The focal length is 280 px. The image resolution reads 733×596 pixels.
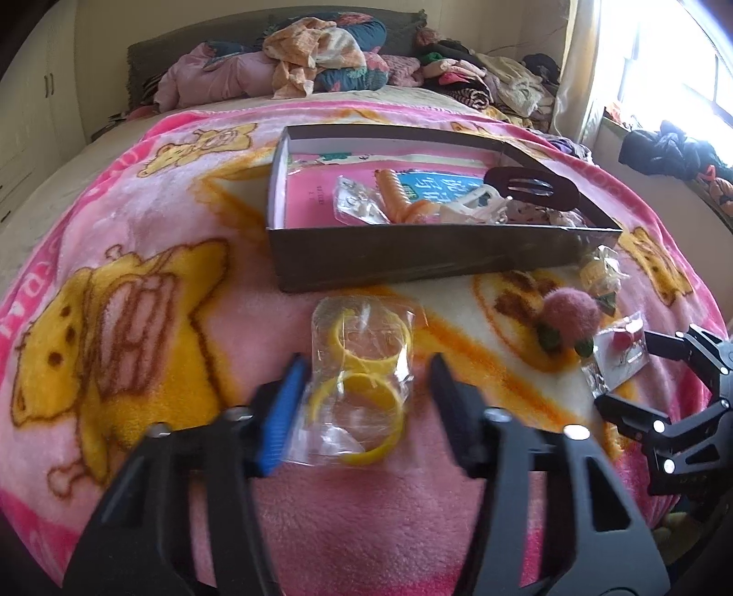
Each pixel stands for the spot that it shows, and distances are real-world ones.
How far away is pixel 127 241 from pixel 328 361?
0.721 feet

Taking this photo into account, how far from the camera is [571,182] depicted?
0.180 m

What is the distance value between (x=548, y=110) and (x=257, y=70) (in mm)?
1658

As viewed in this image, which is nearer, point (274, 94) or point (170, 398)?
point (170, 398)

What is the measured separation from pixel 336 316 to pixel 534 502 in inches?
4.94

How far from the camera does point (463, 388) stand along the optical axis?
89mm

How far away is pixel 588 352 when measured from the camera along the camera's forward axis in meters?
0.122

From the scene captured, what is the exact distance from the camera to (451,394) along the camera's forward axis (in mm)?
88

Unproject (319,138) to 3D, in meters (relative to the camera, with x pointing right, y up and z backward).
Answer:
(-0.053, 0.178, -0.289)

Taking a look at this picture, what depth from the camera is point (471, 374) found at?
12.3 centimetres

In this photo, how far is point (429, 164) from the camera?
0.983ft

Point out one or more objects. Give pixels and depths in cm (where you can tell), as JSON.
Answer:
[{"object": "dark box", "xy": [412, 262], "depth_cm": 15.1}, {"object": "pink blanket", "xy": [138, 219], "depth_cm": 20.1}, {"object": "bright window", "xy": [697, 68]}]

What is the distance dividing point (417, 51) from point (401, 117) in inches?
61.66

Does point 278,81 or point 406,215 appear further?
point 278,81

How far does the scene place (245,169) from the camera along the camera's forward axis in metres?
0.268

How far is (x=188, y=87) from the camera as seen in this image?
0.855 m

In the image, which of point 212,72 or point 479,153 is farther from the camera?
point 212,72

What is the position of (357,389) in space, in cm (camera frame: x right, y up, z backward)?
(-0.3, -3.7, -10.3)
